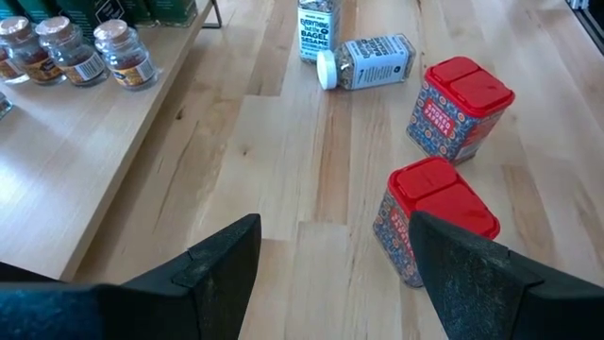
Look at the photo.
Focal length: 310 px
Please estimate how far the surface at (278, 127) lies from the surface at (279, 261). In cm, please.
~15.1 centimeters

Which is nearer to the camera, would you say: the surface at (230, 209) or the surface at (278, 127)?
the surface at (230, 209)

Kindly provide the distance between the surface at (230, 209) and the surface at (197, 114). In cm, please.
~13.7 centimeters

